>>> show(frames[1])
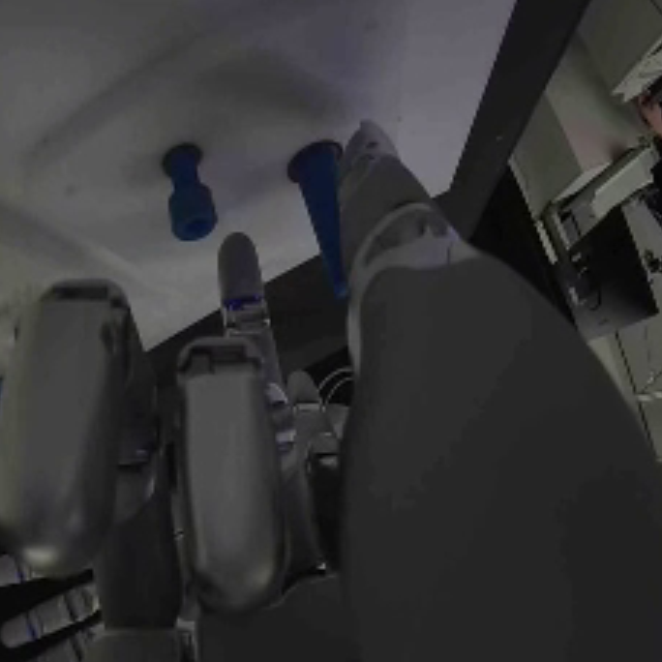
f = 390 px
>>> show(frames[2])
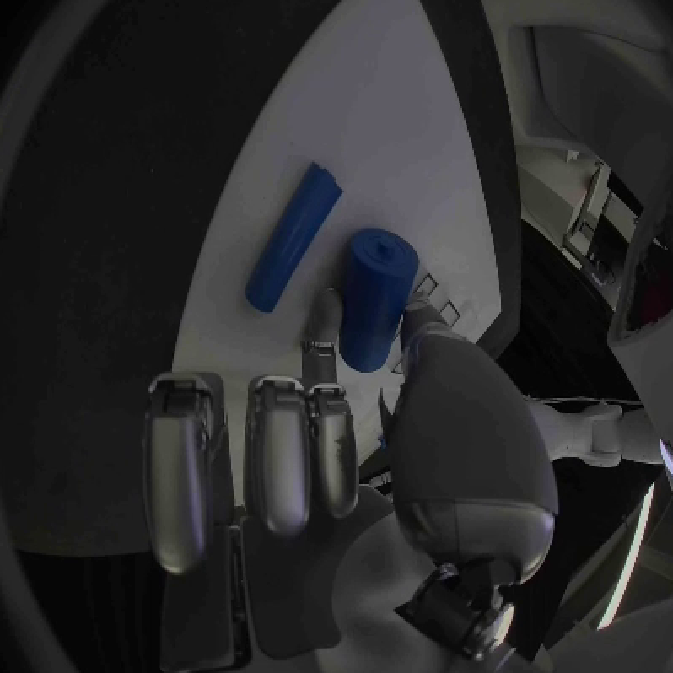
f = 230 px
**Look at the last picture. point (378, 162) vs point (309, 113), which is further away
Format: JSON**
{"estimate": "point (378, 162)"}

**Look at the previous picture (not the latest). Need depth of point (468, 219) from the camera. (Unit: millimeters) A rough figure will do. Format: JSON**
{"estimate_mm": 323}

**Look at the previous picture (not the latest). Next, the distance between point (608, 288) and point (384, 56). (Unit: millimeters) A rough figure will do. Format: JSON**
{"estimate_mm": 1469}

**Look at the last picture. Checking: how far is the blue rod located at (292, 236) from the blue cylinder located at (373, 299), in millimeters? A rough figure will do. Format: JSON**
{"estimate_mm": 42}

